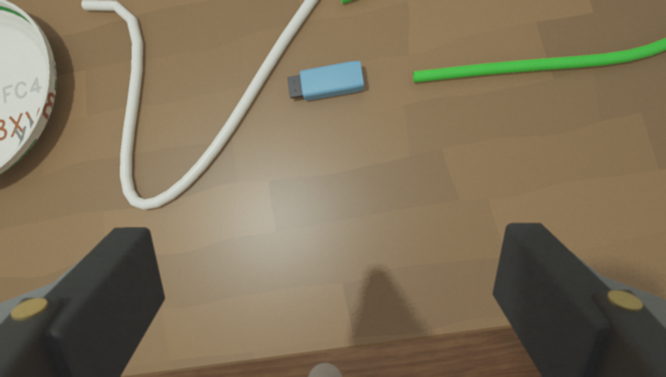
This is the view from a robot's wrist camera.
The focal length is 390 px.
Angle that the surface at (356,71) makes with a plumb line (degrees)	87
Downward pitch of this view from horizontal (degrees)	79
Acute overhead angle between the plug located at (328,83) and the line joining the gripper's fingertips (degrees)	7
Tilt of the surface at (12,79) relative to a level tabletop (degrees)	0
